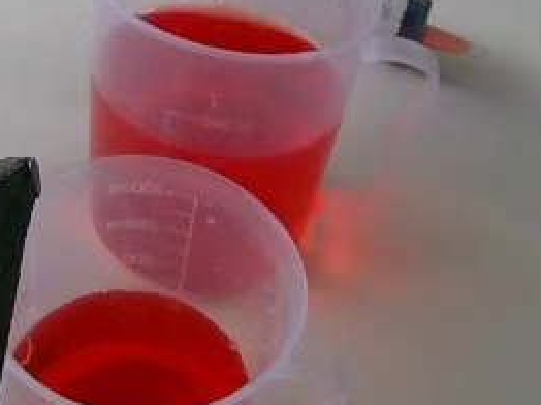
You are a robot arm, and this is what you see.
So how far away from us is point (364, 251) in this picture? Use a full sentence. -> Looking through the camera, point (364, 251) is about 0.314 m away.
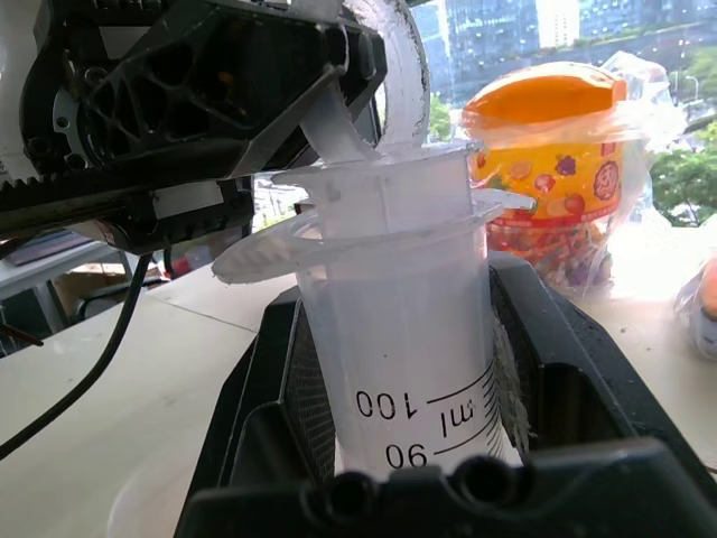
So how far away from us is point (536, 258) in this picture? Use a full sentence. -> Looking through the camera, point (536, 258) is about 0.342 m away.
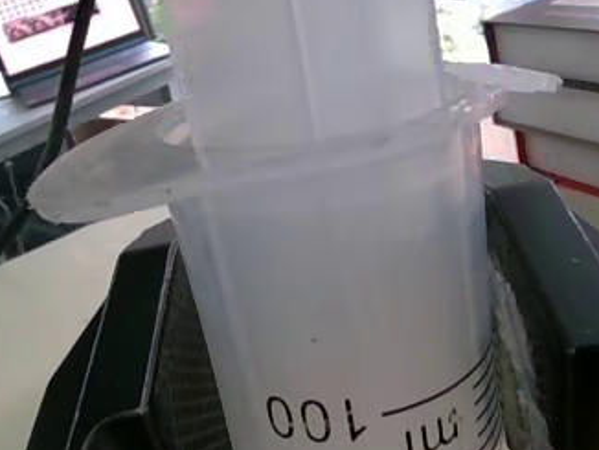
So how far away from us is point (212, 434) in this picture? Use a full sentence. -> Looking through the camera, point (212, 434) is about 0.077 m away.
